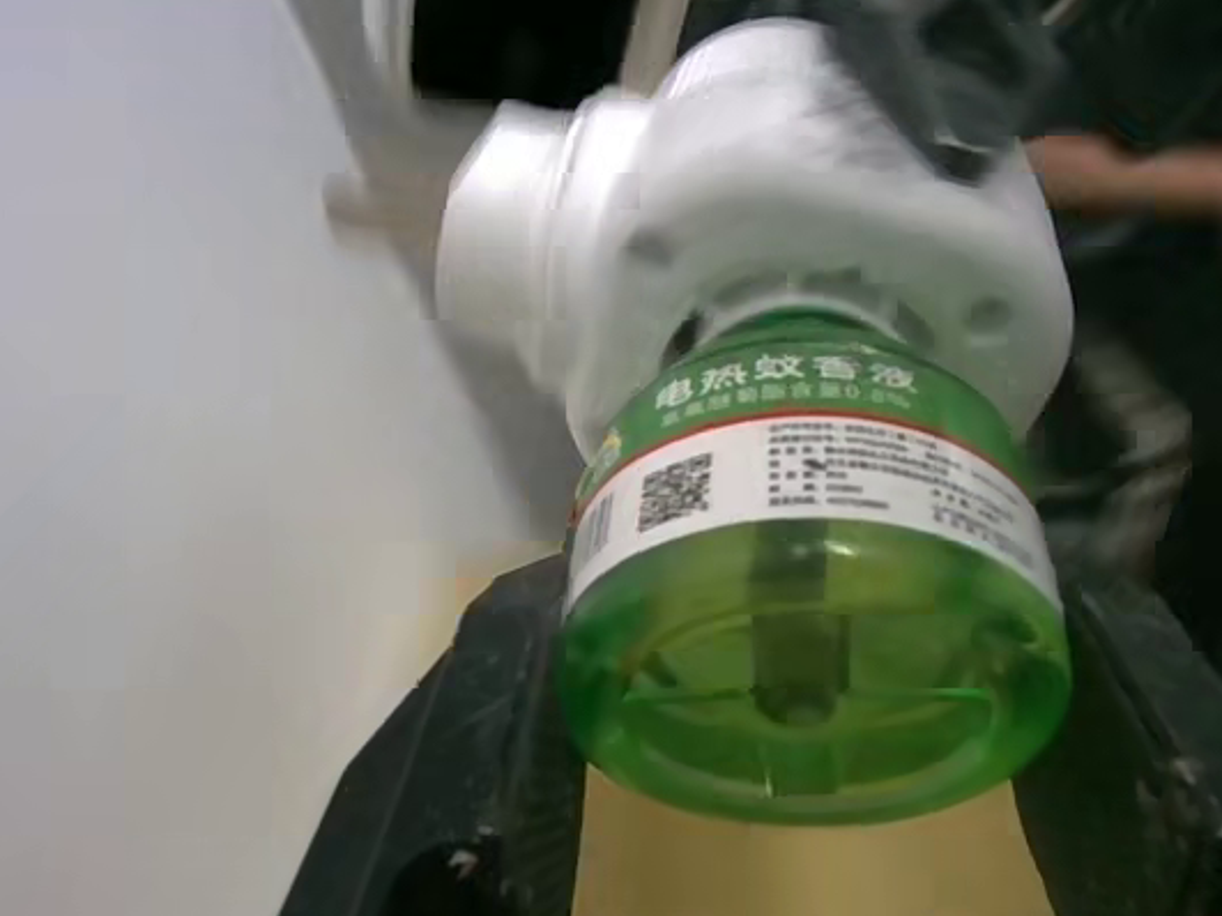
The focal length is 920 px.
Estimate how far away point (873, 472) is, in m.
0.07
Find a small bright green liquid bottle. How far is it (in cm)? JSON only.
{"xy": [813, 631], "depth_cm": 6.6}
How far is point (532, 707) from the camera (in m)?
0.07
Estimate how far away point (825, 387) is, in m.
0.07
